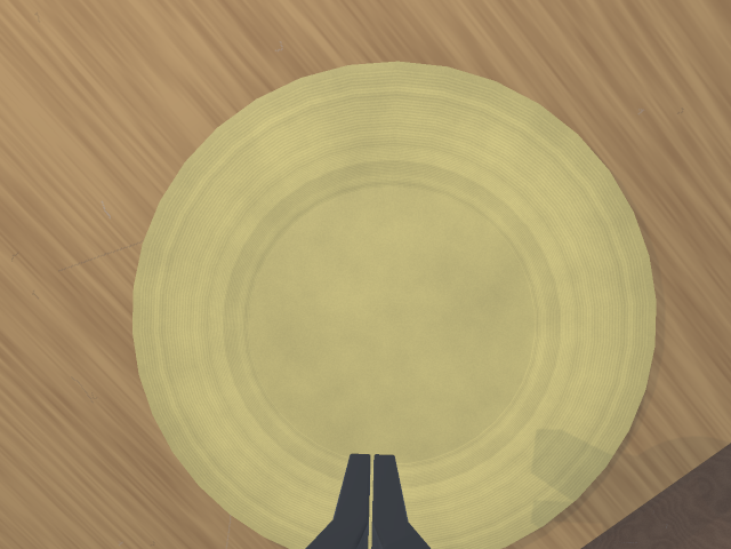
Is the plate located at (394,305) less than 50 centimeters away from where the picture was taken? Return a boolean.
True
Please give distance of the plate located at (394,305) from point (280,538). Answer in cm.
13.5 centimeters.
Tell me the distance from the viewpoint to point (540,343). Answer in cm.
22.4 centimeters.
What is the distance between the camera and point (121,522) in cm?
25.8 centimeters.
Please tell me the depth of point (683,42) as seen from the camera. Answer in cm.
20.5 centimeters.
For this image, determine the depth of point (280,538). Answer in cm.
23.6 centimeters.
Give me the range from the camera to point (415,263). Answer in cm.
22.3 centimeters.
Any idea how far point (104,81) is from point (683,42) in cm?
27.3 centimeters.
